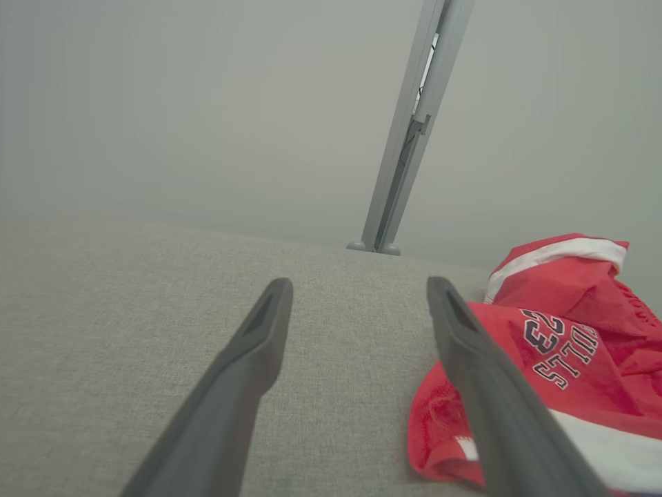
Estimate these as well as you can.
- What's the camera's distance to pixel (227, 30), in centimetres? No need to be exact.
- Close to 51cm.
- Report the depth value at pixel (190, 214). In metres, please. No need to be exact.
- Pixel (190, 214) sits about 0.66m away.
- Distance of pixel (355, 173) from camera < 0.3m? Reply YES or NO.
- NO
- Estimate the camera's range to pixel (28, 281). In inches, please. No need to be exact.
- Somewhere near 10in.
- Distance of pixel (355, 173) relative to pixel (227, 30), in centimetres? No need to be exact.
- approx 30cm
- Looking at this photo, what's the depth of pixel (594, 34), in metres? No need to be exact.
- The camera is 0.51m from pixel (594, 34).
